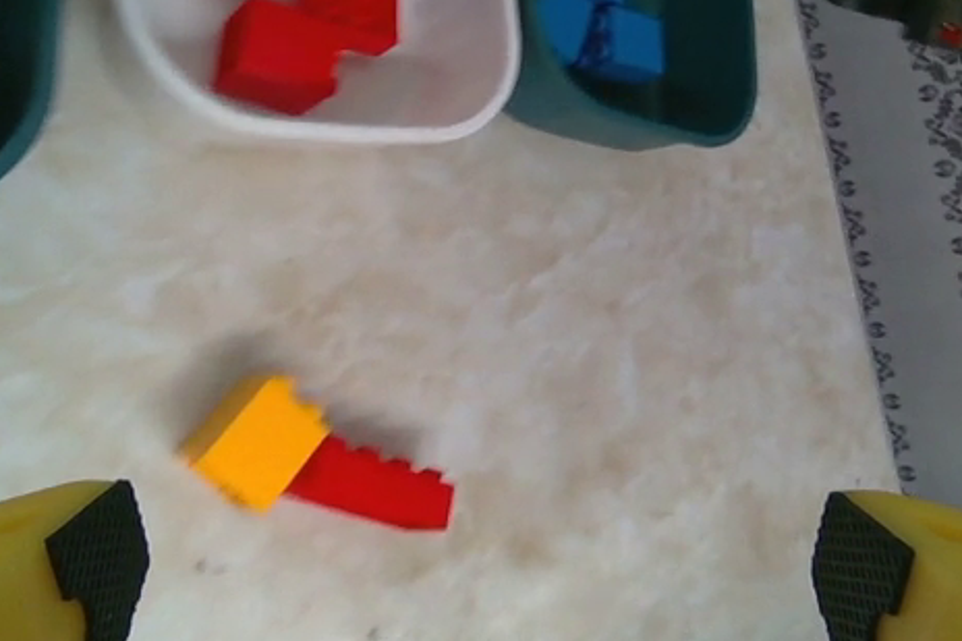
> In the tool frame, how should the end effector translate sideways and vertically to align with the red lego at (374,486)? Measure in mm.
Left by 41 mm, down by 158 mm.
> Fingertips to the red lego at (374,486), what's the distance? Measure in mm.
237 mm.
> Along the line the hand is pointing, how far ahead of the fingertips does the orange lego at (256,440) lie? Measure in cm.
16.0 cm.
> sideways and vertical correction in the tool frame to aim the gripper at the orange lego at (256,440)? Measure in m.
Left by 0.080 m, down by 0.125 m.
